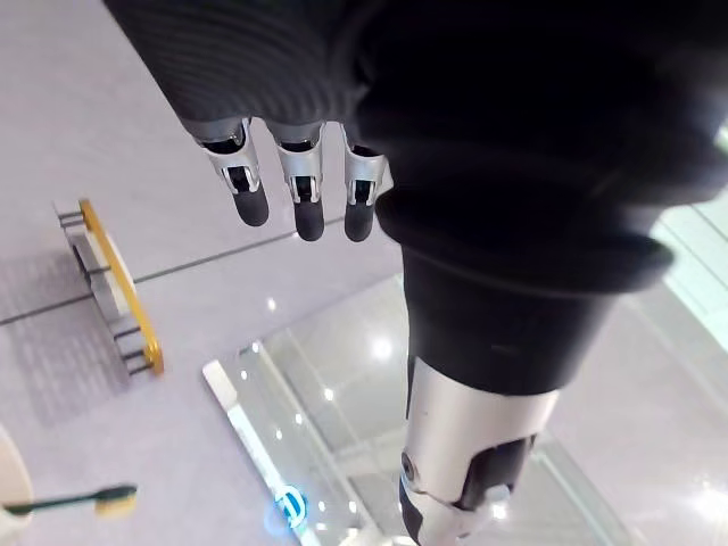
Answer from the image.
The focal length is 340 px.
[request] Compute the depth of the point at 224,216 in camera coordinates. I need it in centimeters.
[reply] 68.7 centimeters
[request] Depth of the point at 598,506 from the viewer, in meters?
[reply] 0.713 meters
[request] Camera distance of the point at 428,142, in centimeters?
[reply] 5.2 centimeters
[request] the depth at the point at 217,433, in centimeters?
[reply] 51.0 centimeters
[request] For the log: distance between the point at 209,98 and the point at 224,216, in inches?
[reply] 25.9 inches
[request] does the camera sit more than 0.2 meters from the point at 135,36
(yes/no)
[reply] no
